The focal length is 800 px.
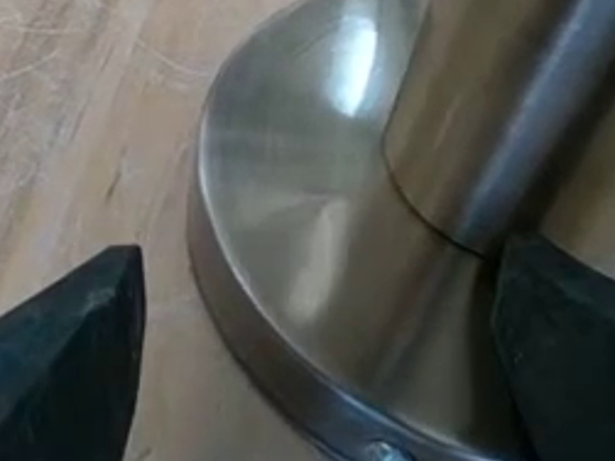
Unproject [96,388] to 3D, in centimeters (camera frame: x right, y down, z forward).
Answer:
(-2.2, 1.6, 8.4)

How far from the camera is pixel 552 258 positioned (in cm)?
10.1

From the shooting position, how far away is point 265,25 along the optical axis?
0.446 ft

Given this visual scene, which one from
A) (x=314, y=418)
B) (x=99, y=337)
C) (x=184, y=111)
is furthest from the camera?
(x=184, y=111)

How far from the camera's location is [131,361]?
3.83 inches

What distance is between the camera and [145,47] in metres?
0.15

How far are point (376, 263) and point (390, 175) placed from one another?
0.02m

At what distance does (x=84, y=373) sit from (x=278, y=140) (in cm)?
5.3

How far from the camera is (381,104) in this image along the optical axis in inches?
5.03

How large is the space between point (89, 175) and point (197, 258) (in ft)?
0.08

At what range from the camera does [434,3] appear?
0.338 ft

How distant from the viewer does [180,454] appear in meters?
0.11

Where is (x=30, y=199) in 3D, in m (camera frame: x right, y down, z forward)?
(-0.044, -0.005, 0.123)

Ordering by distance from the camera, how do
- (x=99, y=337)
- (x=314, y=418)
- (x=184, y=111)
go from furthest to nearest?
(x=184, y=111)
(x=314, y=418)
(x=99, y=337)

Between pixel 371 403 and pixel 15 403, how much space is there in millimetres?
49

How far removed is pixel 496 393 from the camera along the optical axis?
0.10 meters

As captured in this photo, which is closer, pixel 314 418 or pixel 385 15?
pixel 314 418

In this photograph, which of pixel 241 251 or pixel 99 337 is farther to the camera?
pixel 241 251

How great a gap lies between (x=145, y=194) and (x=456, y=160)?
0.166ft

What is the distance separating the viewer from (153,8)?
0.507 ft

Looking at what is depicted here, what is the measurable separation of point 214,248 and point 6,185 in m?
0.04

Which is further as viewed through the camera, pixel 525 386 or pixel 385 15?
pixel 385 15

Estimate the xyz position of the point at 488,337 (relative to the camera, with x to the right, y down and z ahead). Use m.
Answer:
(0.024, 0.014, 0.111)
